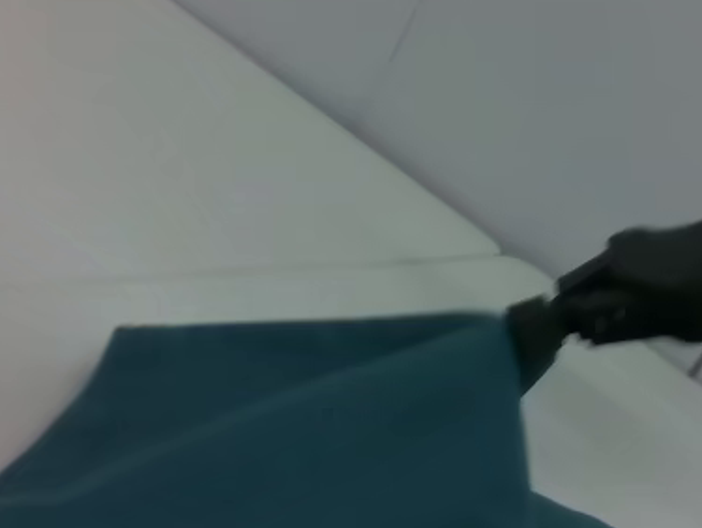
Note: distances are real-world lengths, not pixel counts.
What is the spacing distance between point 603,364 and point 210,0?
1.846ft

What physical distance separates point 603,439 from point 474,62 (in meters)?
0.396

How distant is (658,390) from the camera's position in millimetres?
827

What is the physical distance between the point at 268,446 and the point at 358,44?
2.071ft

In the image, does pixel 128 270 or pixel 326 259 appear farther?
pixel 326 259

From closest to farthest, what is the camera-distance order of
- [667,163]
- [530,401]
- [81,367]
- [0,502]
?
[0,502] → [81,367] → [530,401] → [667,163]

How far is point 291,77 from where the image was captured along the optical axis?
1.099 meters

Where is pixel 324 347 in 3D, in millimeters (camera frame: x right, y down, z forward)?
(-14, 44, 592)

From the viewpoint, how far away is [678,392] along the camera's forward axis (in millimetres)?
847

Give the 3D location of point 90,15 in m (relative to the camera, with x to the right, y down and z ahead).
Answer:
(-0.224, -0.214, 0.989)

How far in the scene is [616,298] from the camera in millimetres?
530

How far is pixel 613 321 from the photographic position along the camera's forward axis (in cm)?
53.3

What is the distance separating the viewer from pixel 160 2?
1.143 meters

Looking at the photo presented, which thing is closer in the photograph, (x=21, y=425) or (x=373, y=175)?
(x=21, y=425)

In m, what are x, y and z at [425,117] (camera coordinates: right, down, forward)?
(0.066, -0.130, 1.011)

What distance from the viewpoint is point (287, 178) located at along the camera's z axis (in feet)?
2.808

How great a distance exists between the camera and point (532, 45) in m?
0.943

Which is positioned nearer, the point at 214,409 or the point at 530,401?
the point at 214,409

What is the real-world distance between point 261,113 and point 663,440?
436 mm

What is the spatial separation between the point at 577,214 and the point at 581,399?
0.769 ft

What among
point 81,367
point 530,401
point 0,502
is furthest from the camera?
point 530,401

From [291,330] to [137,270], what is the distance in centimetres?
8.8

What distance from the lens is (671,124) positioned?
88.1cm
